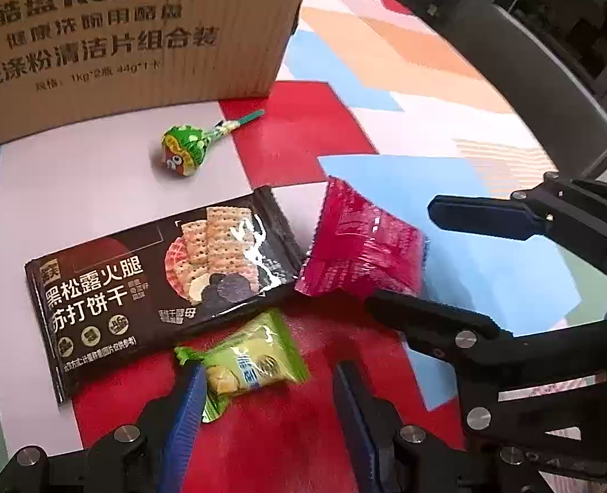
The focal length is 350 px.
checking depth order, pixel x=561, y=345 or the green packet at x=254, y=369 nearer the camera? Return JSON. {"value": "pixel x=561, y=345"}
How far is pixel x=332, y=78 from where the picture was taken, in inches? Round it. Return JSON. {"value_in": 10}
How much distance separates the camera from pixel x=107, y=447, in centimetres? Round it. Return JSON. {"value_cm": 6}
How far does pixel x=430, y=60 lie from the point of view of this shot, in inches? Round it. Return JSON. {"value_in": 15}
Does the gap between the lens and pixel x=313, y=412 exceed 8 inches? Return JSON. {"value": false}
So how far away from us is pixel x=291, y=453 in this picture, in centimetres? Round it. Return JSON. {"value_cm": 12}
